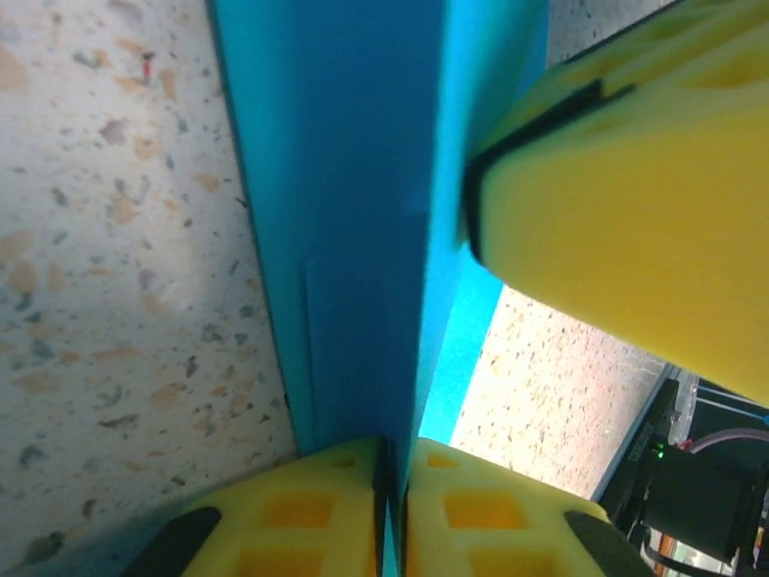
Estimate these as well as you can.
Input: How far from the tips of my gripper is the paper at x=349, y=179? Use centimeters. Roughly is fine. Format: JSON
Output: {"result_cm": 6}
